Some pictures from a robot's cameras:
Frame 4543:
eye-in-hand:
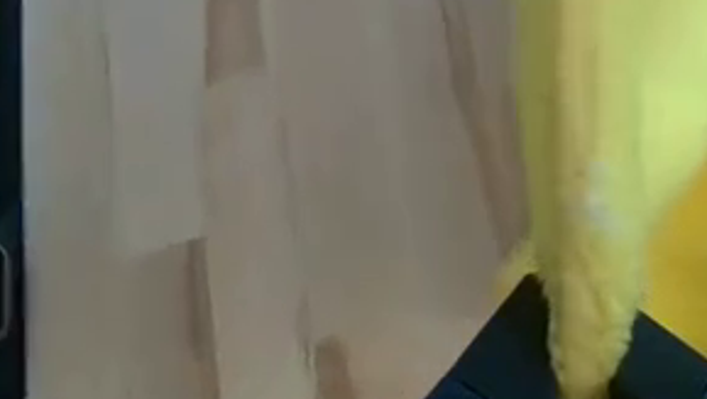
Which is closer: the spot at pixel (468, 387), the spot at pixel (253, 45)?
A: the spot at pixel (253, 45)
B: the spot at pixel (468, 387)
B

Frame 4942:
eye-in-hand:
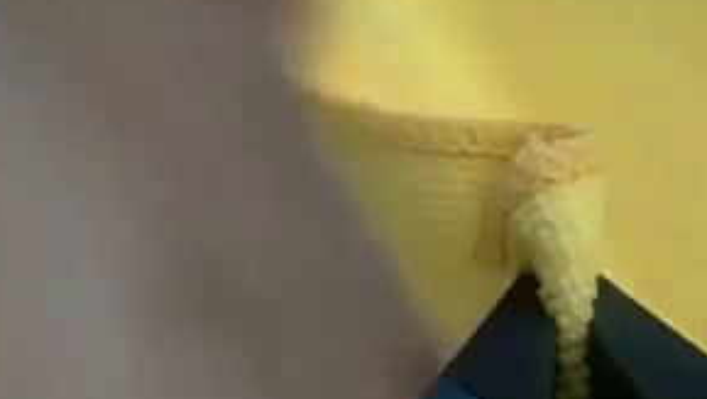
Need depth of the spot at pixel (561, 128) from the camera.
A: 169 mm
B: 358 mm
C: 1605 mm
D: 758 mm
A

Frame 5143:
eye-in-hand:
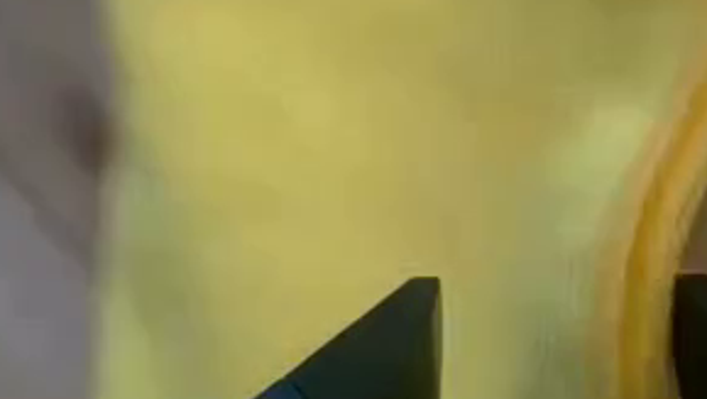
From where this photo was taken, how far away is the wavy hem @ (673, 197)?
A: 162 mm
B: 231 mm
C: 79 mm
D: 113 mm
D

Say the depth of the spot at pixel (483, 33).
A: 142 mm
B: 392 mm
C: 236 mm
A

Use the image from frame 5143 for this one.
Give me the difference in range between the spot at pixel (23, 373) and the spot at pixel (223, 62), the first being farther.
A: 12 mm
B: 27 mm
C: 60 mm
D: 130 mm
C

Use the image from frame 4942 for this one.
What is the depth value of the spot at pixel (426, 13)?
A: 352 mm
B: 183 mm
B

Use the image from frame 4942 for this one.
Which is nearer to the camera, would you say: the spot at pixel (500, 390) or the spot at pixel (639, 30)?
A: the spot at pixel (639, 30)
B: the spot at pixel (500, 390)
B

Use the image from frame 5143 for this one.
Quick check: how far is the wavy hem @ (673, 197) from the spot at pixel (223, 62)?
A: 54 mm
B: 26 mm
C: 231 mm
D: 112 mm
D

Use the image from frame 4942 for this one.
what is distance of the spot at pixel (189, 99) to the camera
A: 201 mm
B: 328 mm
A

